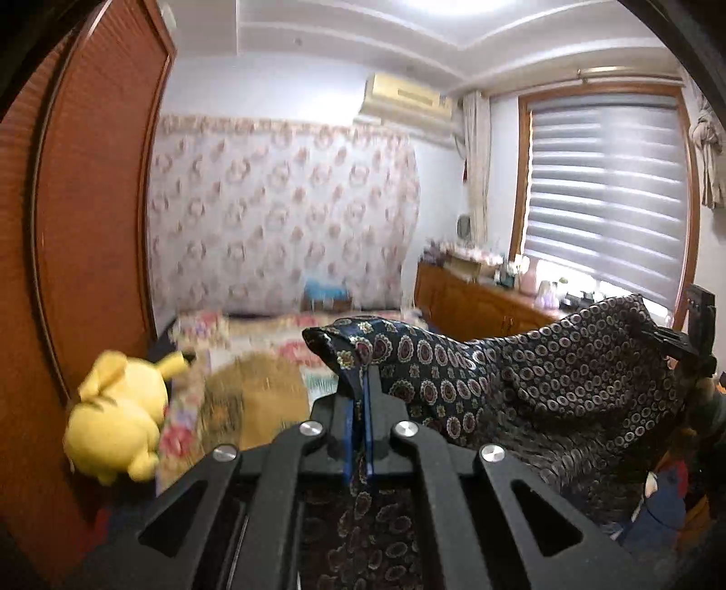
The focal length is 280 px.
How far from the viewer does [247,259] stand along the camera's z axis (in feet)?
6.635

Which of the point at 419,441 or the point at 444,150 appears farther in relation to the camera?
the point at 444,150

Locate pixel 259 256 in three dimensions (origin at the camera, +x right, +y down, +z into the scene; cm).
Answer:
(-78.4, -35.0, 205.2)

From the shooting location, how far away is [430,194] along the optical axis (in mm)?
2435

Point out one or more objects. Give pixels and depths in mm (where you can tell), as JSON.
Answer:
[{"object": "yellow plush toy", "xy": [116, 422]}, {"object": "folded olive cloth", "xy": [259, 400], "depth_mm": 405}]

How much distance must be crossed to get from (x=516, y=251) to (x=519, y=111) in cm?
124.7

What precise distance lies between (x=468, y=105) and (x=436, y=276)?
169.9 centimetres

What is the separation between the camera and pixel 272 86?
1641 millimetres

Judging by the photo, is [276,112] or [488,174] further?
[488,174]

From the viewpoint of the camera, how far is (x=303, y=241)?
216.2cm

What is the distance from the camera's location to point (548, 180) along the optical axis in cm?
166.4

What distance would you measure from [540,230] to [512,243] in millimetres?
277

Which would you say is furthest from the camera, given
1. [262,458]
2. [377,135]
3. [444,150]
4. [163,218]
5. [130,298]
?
[444,150]

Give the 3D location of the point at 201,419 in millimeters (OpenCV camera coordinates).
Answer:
(-249, 185, 357)

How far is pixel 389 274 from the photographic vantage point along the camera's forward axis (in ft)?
8.158

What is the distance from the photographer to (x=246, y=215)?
1921mm

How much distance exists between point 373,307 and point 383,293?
155 mm

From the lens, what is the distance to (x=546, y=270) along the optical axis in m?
1.674
